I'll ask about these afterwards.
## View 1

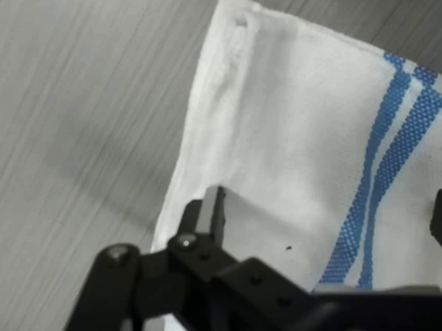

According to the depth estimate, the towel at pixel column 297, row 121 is one hundred fifty-four millimetres from the camera.
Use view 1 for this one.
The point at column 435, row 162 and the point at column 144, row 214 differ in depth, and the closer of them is the point at column 435, row 162.
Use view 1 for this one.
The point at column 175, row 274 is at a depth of one hundred twelve millimetres.
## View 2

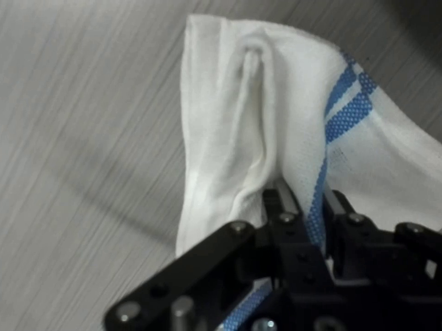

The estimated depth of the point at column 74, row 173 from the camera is one hundred seventy-five millimetres.
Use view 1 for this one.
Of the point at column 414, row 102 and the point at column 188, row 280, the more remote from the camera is the point at column 414, row 102.
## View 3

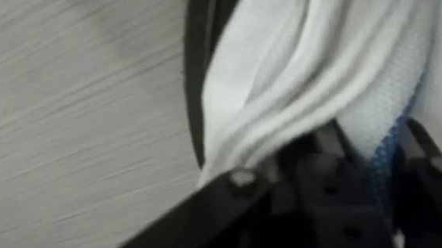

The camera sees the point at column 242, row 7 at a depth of one hundred fifty millimetres.
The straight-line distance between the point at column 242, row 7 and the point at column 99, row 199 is one hundred forty-eight millimetres.
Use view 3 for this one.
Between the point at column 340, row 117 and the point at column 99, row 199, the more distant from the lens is the point at column 99, row 199.
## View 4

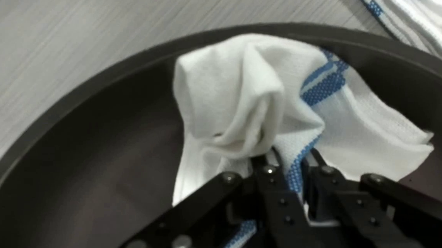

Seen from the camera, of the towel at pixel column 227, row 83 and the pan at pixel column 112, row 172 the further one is the pan.
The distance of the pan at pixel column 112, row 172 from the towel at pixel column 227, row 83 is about ninety-seven millimetres.
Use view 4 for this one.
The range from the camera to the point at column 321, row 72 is one hundred fifty-two millimetres.
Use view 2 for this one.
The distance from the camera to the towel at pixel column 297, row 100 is one hundred forty-four millimetres.
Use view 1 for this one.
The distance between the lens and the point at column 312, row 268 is one hundred seventy-four millimetres.
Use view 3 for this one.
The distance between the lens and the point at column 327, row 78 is one hundred fifty-one millimetres.
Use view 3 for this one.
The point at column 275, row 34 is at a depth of one hundred fifty-two millimetres.
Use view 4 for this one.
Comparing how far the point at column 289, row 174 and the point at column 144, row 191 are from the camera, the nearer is the point at column 289, row 174.
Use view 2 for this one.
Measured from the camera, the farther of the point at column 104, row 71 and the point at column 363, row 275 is the point at column 104, row 71.
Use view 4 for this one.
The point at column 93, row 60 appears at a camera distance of one hundred seventy-three millimetres.
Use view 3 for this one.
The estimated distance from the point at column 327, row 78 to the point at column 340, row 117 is twelve millimetres.
